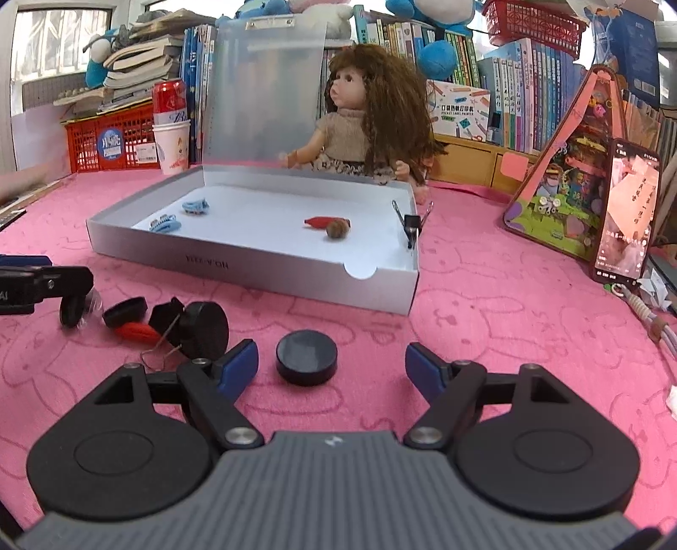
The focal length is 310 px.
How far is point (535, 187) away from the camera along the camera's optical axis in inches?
12.75

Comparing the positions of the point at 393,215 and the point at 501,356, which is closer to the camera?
the point at 501,356

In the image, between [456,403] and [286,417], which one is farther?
[286,417]

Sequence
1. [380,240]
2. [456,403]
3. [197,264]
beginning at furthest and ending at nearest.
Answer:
1. [380,240]
2. [197,264]
3. [456,403]

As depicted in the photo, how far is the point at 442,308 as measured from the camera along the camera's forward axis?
22.3cm

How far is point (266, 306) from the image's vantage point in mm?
212

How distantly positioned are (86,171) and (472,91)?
91.0 cm

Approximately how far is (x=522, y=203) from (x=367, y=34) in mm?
416

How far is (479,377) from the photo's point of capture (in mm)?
83

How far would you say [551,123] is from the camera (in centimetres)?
45.8

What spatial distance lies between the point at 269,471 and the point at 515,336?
20.7 centimetres

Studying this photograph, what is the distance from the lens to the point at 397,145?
40.6cm

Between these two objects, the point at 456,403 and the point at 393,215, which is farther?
the point at 393,215

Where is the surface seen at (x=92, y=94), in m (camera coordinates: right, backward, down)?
(-0.543, -0.463, -0.393)

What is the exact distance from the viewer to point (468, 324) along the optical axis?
208 millimetres

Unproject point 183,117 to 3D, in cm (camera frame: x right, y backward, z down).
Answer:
(-28.0, -48.7, -28.3)

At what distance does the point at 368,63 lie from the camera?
14.40 inches

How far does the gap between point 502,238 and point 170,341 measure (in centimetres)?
36.2

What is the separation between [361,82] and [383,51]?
0.193 ft

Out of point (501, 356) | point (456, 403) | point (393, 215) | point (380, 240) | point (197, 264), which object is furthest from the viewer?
point (393, 215)

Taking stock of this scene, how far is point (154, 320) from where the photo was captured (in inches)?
5.91

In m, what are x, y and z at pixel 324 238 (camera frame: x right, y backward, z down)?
(-0.010, -0.301, -0.030)

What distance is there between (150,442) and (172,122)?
0.582 metres
